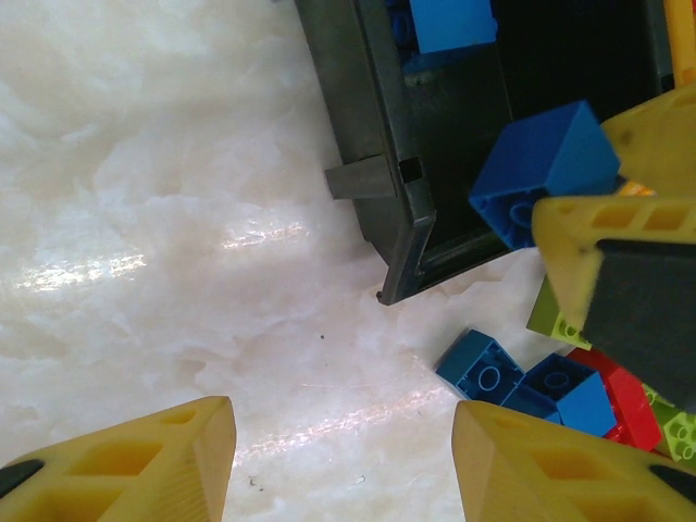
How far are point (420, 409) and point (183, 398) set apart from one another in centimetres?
12.4

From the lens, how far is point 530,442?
0.233 feet

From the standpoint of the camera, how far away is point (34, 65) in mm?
162

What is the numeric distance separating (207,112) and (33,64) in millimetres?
65

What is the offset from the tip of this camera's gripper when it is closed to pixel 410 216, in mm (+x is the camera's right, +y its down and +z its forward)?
(21, -49, 40)

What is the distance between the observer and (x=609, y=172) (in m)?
0.148

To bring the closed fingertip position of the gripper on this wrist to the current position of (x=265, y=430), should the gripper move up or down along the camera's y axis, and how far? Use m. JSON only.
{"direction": "down", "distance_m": 0.047}

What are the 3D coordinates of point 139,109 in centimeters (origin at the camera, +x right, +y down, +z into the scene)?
(-8.3, -6.4, 17.5)

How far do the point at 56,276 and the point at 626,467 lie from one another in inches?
7.66

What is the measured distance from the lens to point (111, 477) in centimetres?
6.0

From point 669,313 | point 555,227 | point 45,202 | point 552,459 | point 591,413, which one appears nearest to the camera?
point 552,459

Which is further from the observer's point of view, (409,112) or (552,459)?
(409,112)

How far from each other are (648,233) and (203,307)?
0.166 metres

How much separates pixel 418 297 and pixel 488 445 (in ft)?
0.507

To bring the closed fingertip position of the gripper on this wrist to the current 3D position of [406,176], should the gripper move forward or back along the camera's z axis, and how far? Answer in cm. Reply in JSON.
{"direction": "forward", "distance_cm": 3.7}

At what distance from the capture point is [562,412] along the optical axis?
0.740 feet

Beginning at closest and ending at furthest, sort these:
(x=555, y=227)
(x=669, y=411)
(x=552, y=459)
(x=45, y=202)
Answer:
(x=552, y=459) < (x=555, y=227) < (x=45, y=202) < (x=669, y=411)

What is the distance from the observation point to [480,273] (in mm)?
237

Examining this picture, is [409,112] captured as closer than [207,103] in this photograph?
Yes

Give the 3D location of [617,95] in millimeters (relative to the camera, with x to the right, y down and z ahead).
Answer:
(112, -69, 172)

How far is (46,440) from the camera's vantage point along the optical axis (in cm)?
17.8

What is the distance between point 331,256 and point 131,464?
0.475ft

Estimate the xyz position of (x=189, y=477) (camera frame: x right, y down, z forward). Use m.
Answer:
(-0.025, 0.035, 0.069)

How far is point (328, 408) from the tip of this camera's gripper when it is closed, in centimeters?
13.0

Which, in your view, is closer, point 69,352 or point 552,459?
point 552,459

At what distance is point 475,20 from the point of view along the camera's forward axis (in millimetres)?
180

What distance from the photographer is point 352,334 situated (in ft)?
0.713
